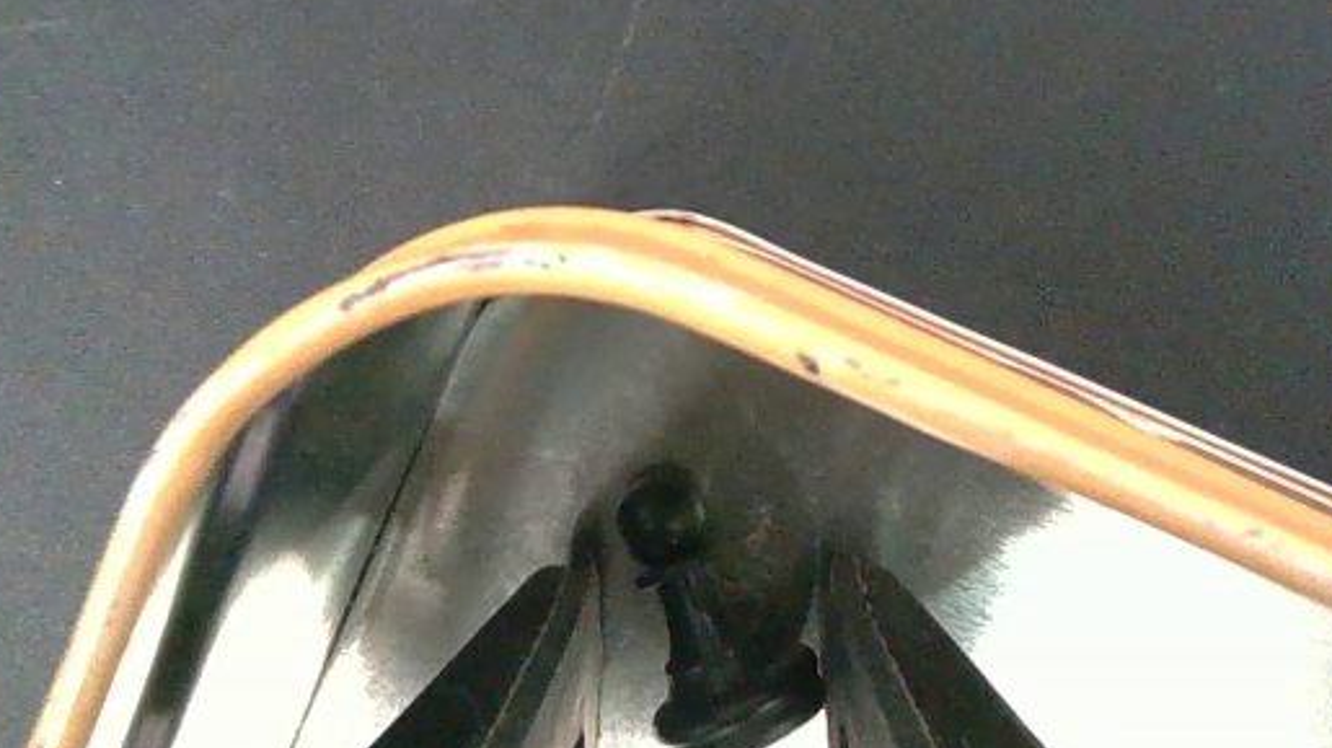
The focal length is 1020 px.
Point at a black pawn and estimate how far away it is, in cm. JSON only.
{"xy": [743, 692], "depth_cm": 9.2}
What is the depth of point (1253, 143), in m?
0.097
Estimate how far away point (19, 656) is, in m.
0.106
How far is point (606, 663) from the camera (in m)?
0.100
